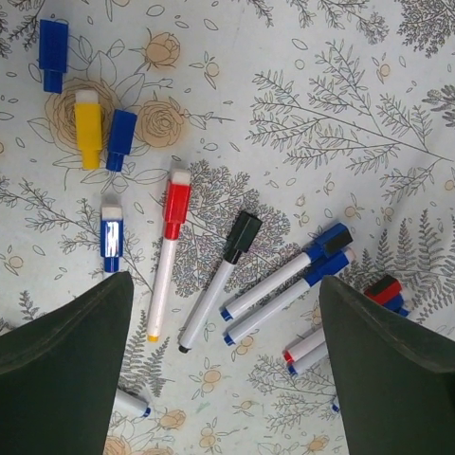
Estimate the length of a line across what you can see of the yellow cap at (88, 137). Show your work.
Physical size ≈ 4.1 cm
Edges: (88, 89), (88, 169)
Size in pixels = 169 - 89 = 80 px
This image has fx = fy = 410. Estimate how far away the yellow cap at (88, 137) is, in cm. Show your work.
Distance = focal length · physical size / size in pixels = 410 · 4.1 / 80 = 21.0 cm
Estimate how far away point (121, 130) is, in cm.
21.7
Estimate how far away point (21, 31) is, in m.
0.20
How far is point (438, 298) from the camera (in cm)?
34.7
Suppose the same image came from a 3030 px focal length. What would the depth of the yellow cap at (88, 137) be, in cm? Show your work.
Distance = focal length · physical size / size in pixels = 3030 · 4.1 / 80 = 155.3 cm
